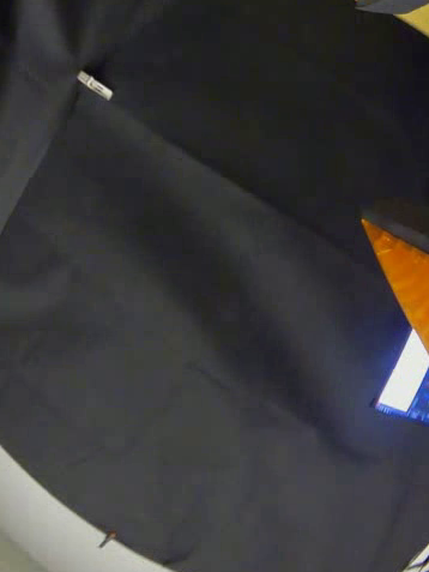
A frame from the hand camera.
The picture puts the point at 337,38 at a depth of 27 inches.
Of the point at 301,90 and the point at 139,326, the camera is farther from the point at 139,326.
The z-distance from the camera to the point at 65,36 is 28 inches.
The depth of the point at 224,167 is 31 inches.
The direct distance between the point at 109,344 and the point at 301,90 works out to 29 inches.
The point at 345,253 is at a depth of 30 inches.
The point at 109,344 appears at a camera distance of 35 inches.
